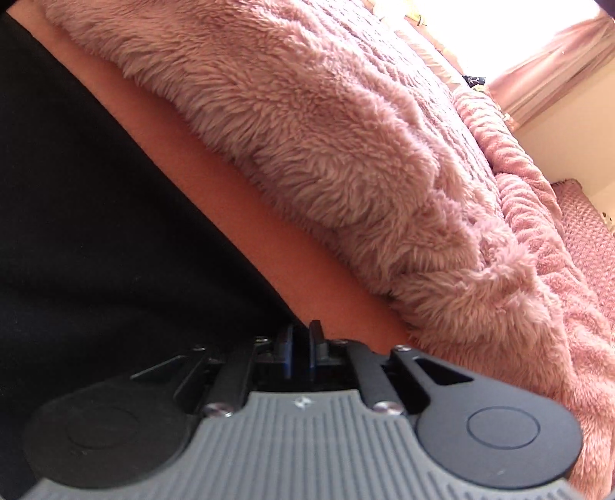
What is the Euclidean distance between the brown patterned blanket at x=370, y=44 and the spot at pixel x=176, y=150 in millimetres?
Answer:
no brown patterned blanket in view
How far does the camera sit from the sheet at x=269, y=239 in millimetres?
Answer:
165
